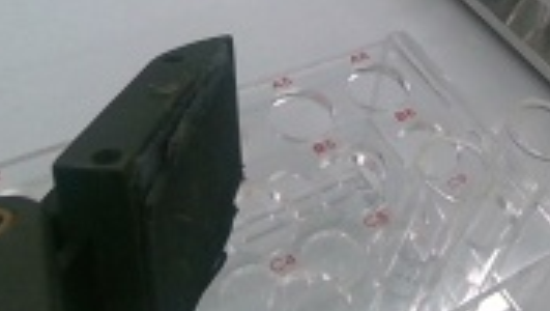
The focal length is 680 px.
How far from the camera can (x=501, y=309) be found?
0.640ft

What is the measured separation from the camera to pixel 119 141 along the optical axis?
0.243 ft

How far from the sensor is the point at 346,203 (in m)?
0.162

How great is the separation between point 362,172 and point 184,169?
3.68 inches

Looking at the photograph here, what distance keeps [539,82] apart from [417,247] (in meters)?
0.166

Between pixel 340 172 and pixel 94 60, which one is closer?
pixel 340 172

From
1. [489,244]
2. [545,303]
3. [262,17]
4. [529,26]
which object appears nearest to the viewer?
[489,244]

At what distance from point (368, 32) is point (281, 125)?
14.1cm

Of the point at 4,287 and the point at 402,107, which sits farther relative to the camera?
the point at 402,107

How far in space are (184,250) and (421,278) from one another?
0.084 m

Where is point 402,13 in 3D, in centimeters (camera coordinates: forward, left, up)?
(31.3, -6.1, 6.7)

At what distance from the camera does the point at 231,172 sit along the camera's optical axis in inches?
3.83

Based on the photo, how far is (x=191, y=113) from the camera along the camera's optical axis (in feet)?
0.274

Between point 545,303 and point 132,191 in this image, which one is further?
point 545,303

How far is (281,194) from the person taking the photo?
0.164 meters

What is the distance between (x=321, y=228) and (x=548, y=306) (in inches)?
4.30

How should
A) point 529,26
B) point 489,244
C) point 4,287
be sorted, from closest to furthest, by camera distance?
point 4,287
point 489,244
point 529,26

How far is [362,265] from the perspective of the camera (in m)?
0.153

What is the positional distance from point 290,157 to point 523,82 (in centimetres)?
16.2

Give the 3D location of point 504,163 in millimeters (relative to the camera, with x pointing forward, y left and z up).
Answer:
(168, -59, -2)

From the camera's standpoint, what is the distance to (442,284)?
0.151m

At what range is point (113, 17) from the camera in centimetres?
30.1

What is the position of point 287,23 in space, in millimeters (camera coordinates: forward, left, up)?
(304, -6, 60)
